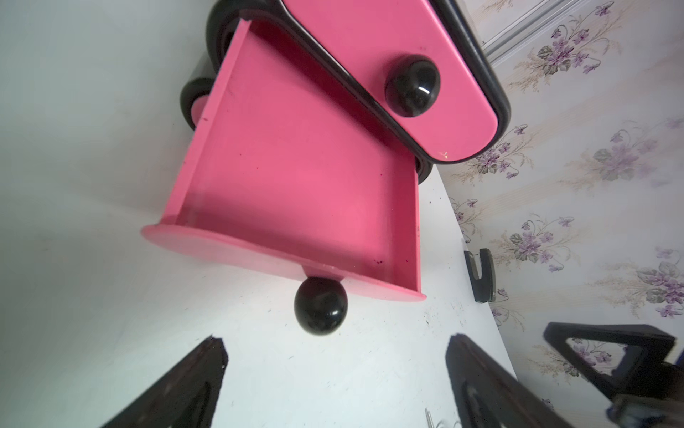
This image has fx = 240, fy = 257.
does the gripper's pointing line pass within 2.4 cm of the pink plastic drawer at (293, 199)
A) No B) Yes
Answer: A) No
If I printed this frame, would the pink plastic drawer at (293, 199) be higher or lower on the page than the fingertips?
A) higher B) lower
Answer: A) higher
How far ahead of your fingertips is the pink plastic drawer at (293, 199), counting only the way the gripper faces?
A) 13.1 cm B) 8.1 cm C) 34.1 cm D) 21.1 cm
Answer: B) 8.1 cm
